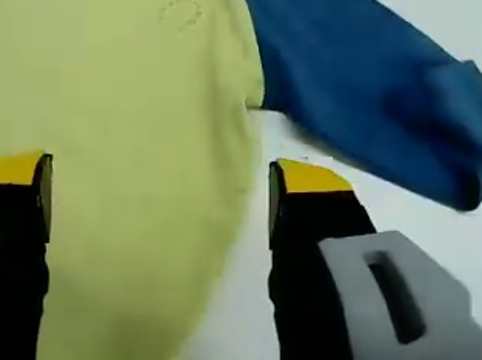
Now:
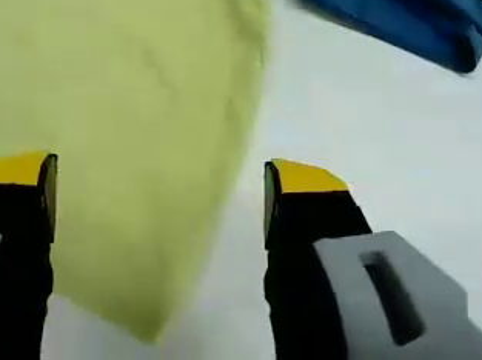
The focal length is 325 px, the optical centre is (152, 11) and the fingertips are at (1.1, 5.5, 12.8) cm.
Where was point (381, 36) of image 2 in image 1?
[383, 175]
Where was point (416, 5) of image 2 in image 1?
[426, 133]
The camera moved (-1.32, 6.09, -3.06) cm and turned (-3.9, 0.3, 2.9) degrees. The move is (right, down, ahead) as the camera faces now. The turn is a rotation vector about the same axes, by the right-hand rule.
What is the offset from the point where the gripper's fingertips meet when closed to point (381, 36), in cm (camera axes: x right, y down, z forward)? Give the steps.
Same point in image 1: (383, 175)
Lens distortion: too large to triangulate
Estimated depth: about 17.3 cm
Right of the camera: about 14.8 cm
Down from the camera: about 1.6 cm
From the fingertips = (right, down, depth) - fingertips = (14.8, 1.6, 17.3) - (1.1, 5.5, 12.8) = (13.7, -3.9, 4.5) cm
Would the fingertips close on that exact spot? no
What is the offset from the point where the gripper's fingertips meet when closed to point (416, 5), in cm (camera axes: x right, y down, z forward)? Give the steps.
Same point in image 1: (426, 133)
Lens distortion: too large to triangulate
Estimated depth: about 17.1 cm
Right of the camera: about 18.3 cm
Down from the camera: about -0.5 cm
From the fingertips = (right, down, depth) - fingertips = (18.3, -0.5, 17.1) - (1.1, 5.5, 12.8) = (17.2, -6.0, 4.3) cm
Would the fingertips close on that exact spot? no
